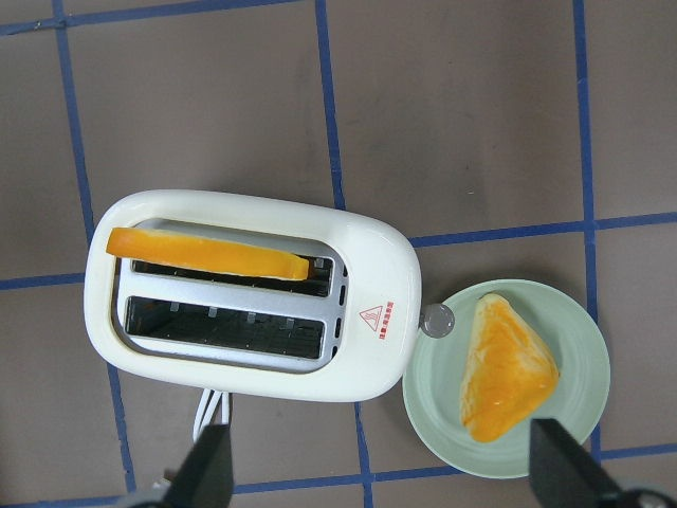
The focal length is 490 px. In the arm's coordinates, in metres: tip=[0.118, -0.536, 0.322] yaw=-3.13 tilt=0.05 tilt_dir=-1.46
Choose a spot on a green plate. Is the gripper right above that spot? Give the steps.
Green plate: pixel (431, 383)
Where the gripper would land: (361, 328)
Gap right in the picture ≈ 0.073 m
Gap up in the picture ≈ -0.093 m
Picture right, in the arm's axes = (cos(yaw), sin(yaw)) = (cos(-3.13), sin(-3.13)) = (-1.000, -0.012)
Picture up, in the arm's axes = (-sin(yaw), cos(yaw)) = (0.012, -1.000)
Move = gap right × picture right + gap up × picture up = 0.073 × (-1.000, -0.012) + (-0.093) × (0.012, -1.000) = (-0.074, 0.092) m
Target = tip + move = (0.118, -0.536) + (-0.074, 0.092) = (0.044, -0.444) m
Length of the move = √((-0.074)² + 0.092²) = 0.118 m
Lined up (within 0.02 m)? 0.118 ≥ 0.02, so no
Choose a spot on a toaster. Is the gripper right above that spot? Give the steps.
Toaster: pixel (330, 338)
Where the gripper would land: (361, 328)
Gap right in the picture ≈ -0.020 m
Gap up in the picture ≈ -0.007 m
Picture right, in the arm's axes = (cos(yaw), sin(yaw)) = (cos(-3.13), sin(-3.13)) = (-1.000, -0.012)
Picture up, in the arm's axes = (-sin(yaw), cos(yaw)) = (0.012, -1.000)
Move = gap right × picture right + gap up × picture up = -0.020 × (-1.000, -0.012) + (-0.007) × (0.012, -1.000) = (0.020, 0.007) m
Target = tip + move = (0.118, -0.536) + (0.020, 0.007) = (0.138, -0.529) m
Length of the move = √(0.020² + 0.007²) = 0.021 m
Lined up (within 0.02 m)? 0.021 ≥ 0.02, so no
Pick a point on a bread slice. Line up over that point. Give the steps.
Bread slice: pixel (511, 376)
Where the gripper would land: (361, 328)
Gap right in the picture ≈ 0.137 m
Gap up in the picture ≈ -0.073 m
Picture right, in the arm's axes = (cos(yaw), sin(yaw)) = (cos(-3.13), sin(-3.13)) = (-1.000, -0.012)
Picture up, in the arm's axes = (-sin(yaw), cos(yaw)) = (0.012, -1.000)
Move = gap right × picture right + gap up × picture up = 0.137 × (-1.000, -0.012) + (-0.073) × (0.012, -1.000) = (-0.138, 0.071) m
Target = tip + move = (0.118, -0.536) + (-0.138, 0.071) = (-0.020, -0.465) m
Length of the move = √((-0.138)² + 0.071²) = 0.155 m
Lined up already (within 0.02 m)? 0.155 ≥ 0.02, so no
